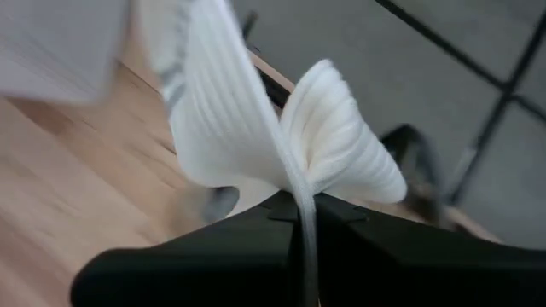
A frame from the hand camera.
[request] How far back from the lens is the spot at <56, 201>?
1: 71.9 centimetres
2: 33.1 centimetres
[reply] 2: 33.1 centimetres
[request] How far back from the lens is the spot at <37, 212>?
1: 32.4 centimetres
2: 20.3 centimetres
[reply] 1: 32.4 centimetres
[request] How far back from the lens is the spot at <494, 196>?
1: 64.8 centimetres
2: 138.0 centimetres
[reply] 2: 138.0 centimetres
